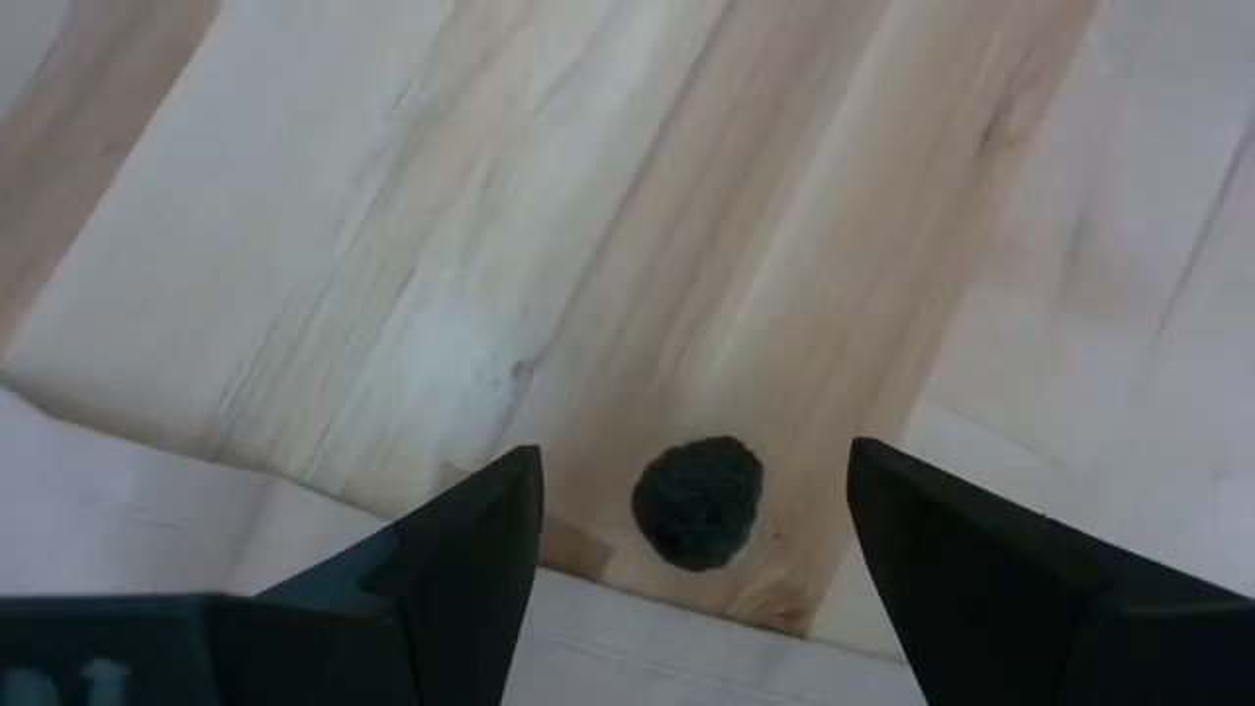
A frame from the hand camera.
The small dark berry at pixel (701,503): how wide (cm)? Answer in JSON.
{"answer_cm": 2.4}
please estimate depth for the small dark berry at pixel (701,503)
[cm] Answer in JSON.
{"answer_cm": 11.8}
